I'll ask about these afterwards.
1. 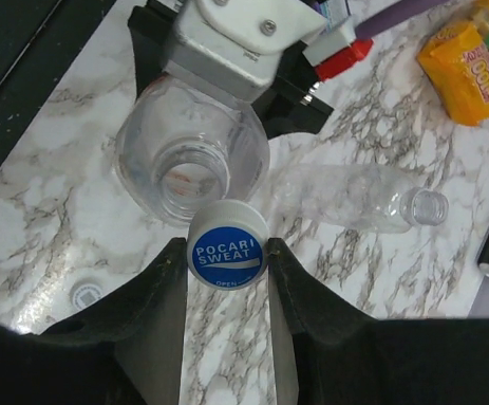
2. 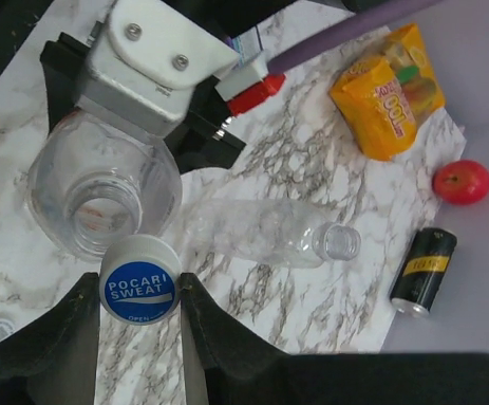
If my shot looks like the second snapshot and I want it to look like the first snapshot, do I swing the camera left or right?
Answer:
left
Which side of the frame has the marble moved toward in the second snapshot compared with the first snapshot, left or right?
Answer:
left
